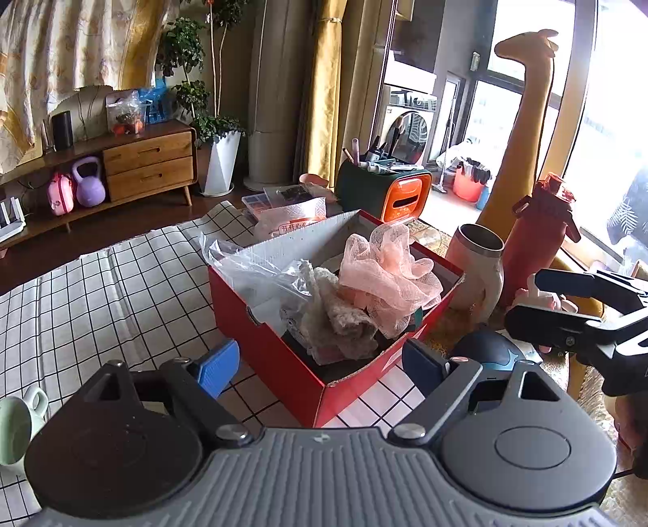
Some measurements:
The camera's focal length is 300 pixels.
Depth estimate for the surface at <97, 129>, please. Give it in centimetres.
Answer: 123.8 cm
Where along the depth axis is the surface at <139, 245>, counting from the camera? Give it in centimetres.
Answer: 51.7 cm
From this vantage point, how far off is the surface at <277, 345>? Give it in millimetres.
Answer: 270 mm
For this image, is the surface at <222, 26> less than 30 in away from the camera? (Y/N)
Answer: N
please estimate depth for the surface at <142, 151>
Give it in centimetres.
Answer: 124.5 cm
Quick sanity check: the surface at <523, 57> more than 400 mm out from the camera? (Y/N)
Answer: Y
